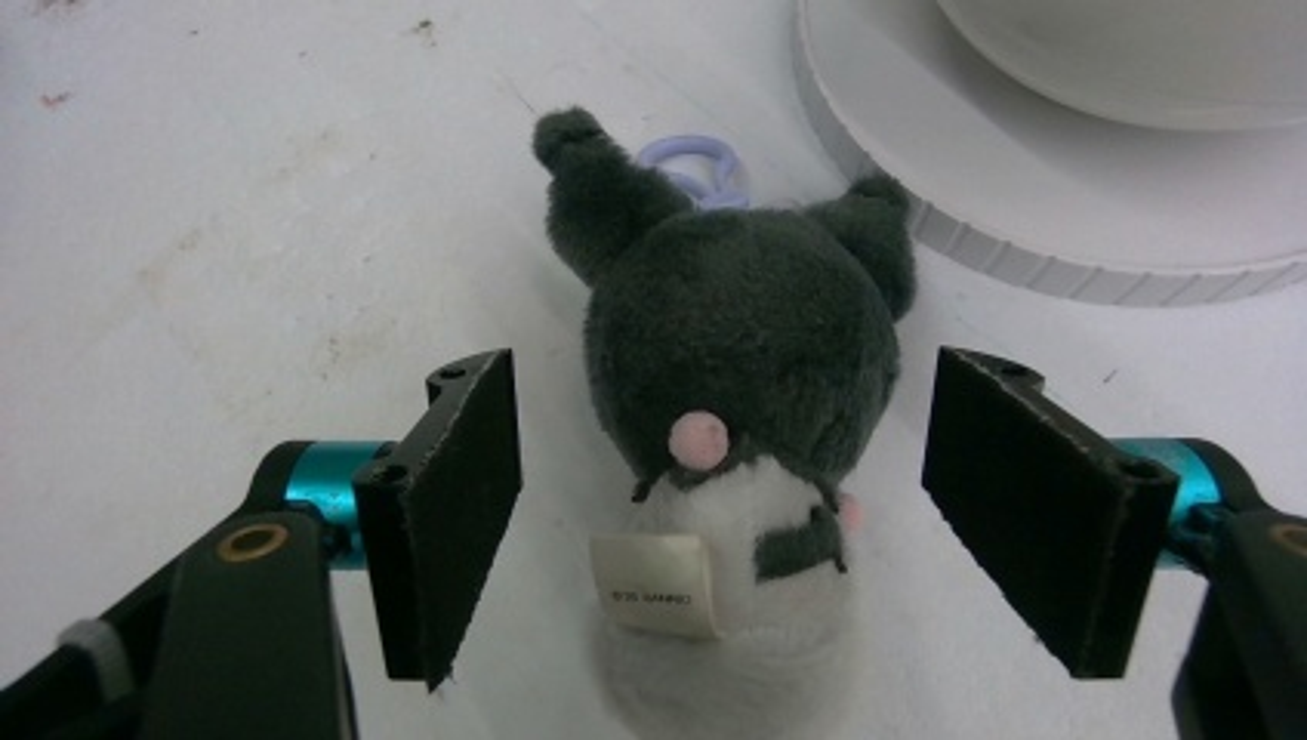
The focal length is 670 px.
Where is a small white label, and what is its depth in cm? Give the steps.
Position in the image: (651, 568)
Endpoints: (596, 585), (710, 585)
Size in pixels = 710 - 596 = 114 px
Actual size ≈ 1.7 cm
Depth = focal length · actual size / size in pixels = 670 · 1.7 / 114 = 10.0 cm
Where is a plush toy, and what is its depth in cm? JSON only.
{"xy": [750, 300], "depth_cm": 11.7}
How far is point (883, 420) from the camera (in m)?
0.160
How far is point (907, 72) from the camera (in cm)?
17.6
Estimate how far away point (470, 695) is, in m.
0.151
